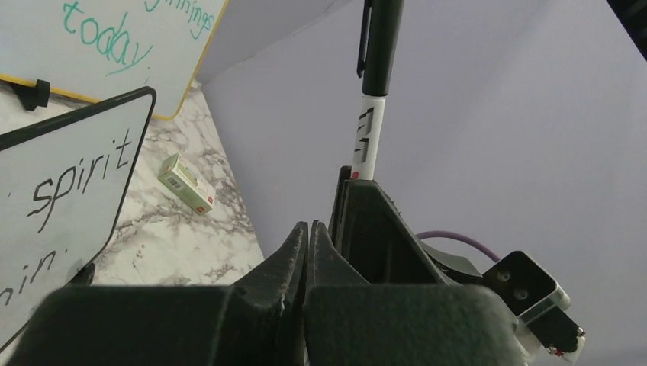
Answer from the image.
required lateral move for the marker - Right.
